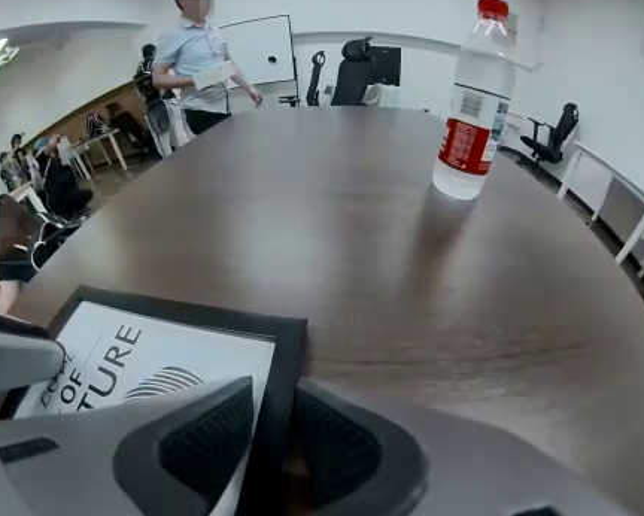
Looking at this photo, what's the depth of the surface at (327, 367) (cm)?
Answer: Its depth is about 11.9 centimetres.
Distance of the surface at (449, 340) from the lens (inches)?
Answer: The depth is 5.3 inches.
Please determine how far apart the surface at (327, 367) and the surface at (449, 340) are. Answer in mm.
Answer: Approximately 81 millimetres.
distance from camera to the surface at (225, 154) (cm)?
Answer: Close to 39.7 centimetres.
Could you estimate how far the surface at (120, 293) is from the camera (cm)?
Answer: Its depth is about 13.4 centimetres.
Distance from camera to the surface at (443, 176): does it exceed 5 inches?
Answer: Yep
